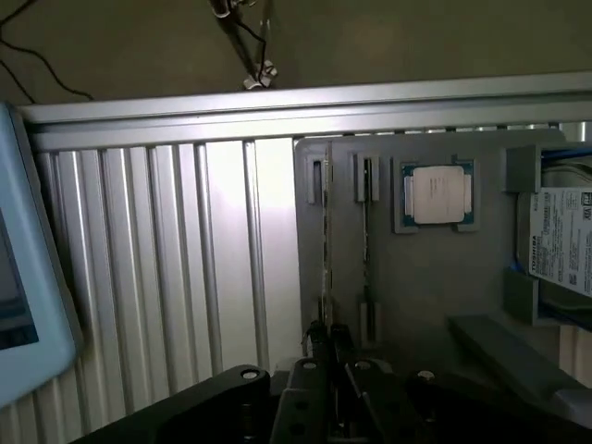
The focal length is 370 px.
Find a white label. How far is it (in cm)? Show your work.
Location: (560, 254)
Opposite edges: (560, 188), (560, 285)
Size in pixels = 285 - 188 = 97 px
True size: about 6.0 cm
Depth = focal length * true size / size in pixels = 370 * 6.0 / 97 = 22.9 cm
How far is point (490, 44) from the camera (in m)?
1.10
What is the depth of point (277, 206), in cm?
28.9
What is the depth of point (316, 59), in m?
1.10
